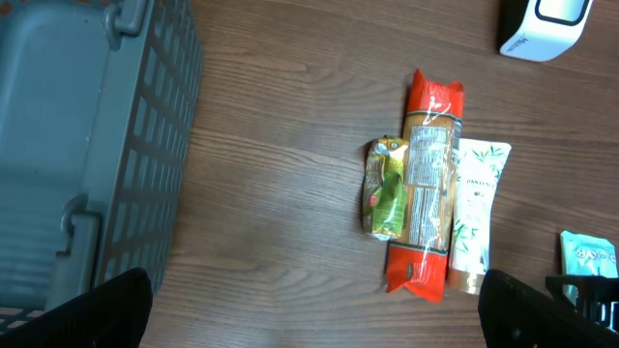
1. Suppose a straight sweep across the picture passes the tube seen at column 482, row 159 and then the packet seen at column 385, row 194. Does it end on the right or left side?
left
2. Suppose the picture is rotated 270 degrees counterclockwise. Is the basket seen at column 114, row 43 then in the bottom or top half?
top
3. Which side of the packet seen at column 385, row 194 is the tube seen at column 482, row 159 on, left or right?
right
